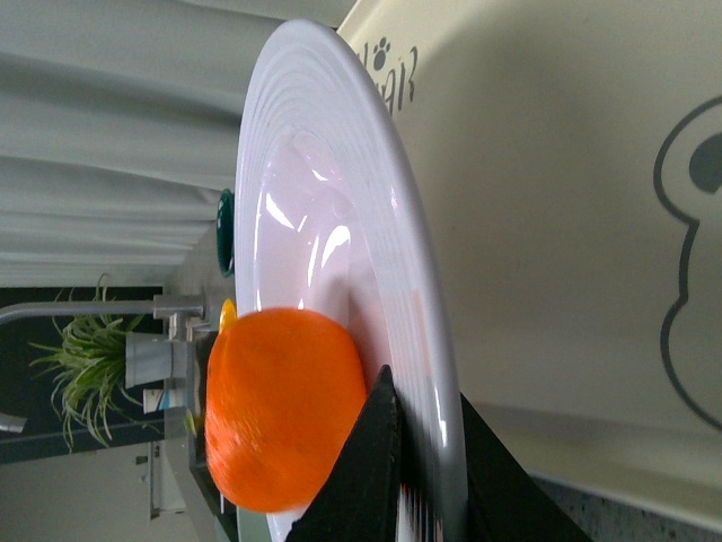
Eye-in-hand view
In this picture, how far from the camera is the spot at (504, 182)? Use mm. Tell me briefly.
From the viewpoint of this photo, the spot at (504, 182) is 178 mm away.

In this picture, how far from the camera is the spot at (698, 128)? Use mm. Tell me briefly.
From the viewpoint of this photo, the spot at (698, 128) is 118 mm away.

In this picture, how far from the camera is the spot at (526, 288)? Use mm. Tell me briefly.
From the viewpoint of this photo, the spot at (526, 288) is 170 mm away.

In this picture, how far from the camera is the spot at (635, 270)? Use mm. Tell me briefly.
From the viewpoint of this photo, the spot at (635, 270) is 133 mm away.

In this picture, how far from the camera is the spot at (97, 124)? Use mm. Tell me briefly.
From the viewpoint of this photo, the spot at (97, 124) is 407 mm away.

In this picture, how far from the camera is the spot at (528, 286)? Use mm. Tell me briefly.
From the viewpoint of this photo, the spot at (528, 286) is 169 mm away.

